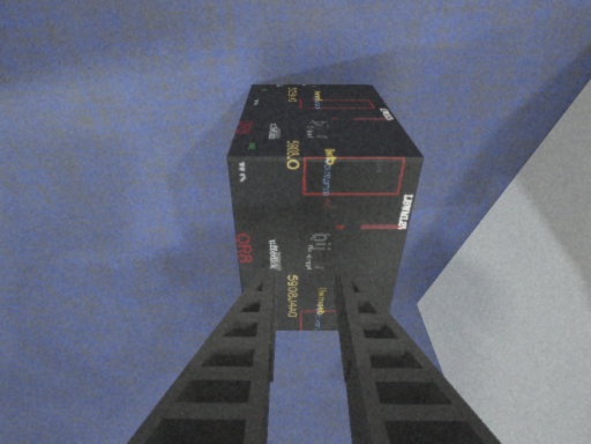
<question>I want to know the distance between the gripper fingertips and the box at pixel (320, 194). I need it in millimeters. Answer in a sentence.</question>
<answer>From the end effector fingertips to the box at pixel (320, 194) it is 24 millimeters.</answer>
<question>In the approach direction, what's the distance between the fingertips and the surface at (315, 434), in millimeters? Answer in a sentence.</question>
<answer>The approach depth from the fingertips to the surface at (315, 434) is about 73 millimeters.</answer>
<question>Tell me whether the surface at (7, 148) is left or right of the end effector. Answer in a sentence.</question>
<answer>Relative to my fingers, the surface at (7, 148) is on my left.</answer>
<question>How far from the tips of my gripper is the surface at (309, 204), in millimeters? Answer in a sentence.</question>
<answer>The gap from the gripper tips to the surface at (309, 204) is around 21 millimeters.</answer>
